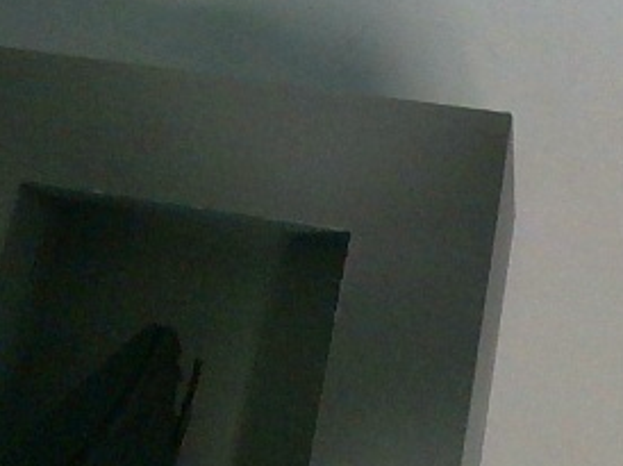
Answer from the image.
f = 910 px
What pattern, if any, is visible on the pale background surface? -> None; it is plain
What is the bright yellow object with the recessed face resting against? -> The object with the recessed face is dark grey rather than bright yellow, and a pale, plain surface is visible behind it.
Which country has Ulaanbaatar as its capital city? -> Mongolia
How much is the distance from point (444,132) to the square-recess cube at (389,233)? Reply in plain English. -> Around 0.016 m.
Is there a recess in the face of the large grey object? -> Yes, there is
